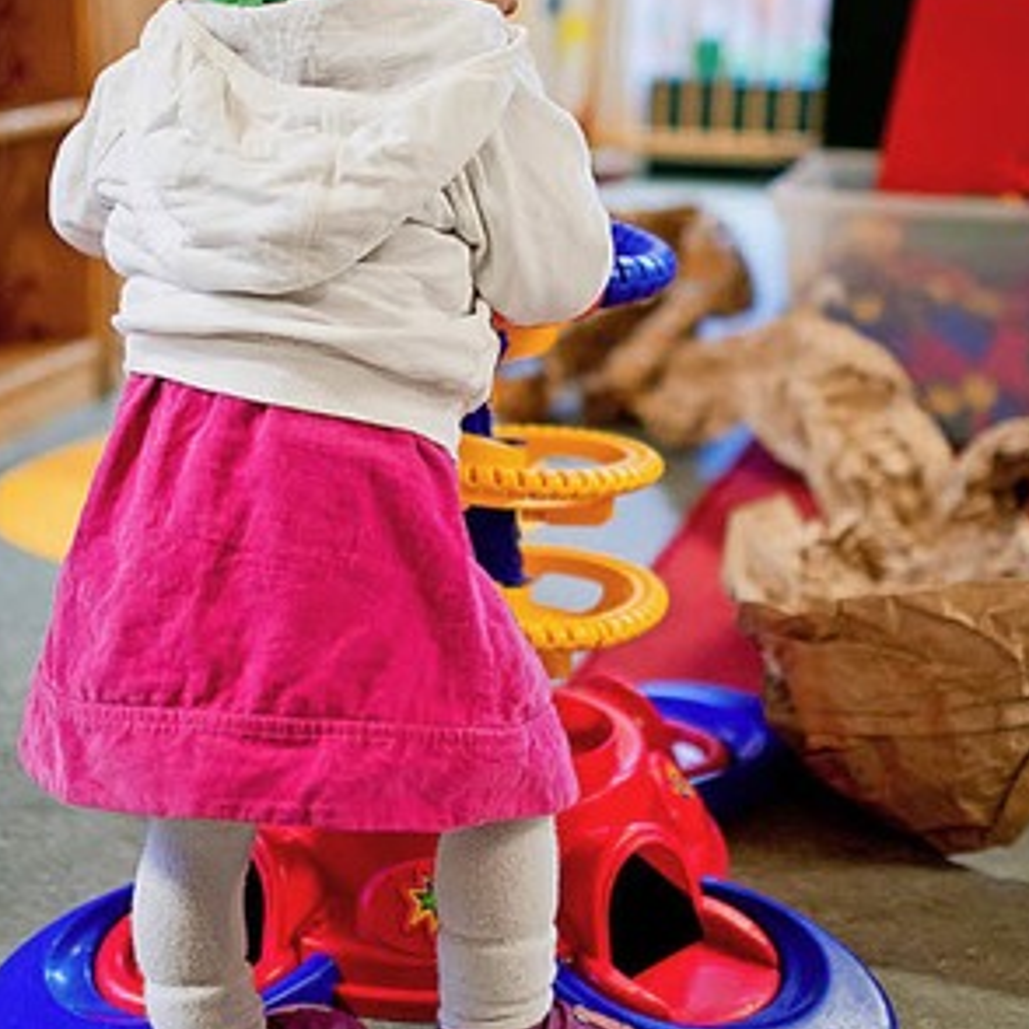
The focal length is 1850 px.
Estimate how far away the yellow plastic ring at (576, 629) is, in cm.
114.4
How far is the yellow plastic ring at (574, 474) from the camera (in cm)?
105.3
